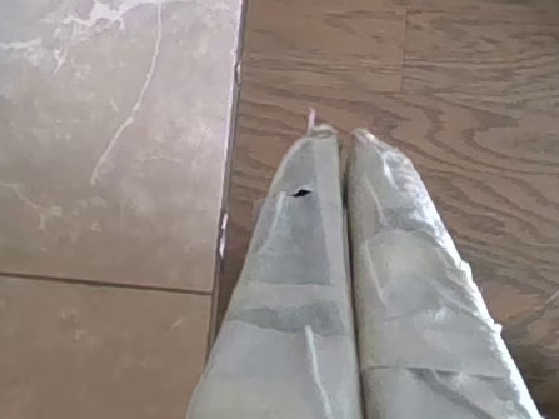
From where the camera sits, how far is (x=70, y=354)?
59.6 centimetres

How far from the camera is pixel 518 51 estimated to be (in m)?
0.64

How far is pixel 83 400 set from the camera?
592mm

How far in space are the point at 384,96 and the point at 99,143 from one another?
22.4 centimetres

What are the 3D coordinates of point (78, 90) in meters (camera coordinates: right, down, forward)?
(-0.156, -0.092, 0.624)

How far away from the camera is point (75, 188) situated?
2.014 ft

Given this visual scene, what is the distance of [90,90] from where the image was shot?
62.4 cm

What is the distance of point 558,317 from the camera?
0.61 m

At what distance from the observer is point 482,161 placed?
2.051ft

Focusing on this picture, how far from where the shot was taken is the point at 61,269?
60.5cm

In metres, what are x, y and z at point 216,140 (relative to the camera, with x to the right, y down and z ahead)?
(-0.047, -0.053, 0.622)

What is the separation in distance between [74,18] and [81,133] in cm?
9.3

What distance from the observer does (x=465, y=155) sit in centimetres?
62.5

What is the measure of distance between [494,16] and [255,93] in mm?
199

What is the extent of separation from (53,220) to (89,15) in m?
0.17

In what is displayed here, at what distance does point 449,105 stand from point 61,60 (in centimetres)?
30.5

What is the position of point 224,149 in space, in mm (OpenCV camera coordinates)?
(-42, -46, 622)

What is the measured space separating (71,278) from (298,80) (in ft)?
0.76
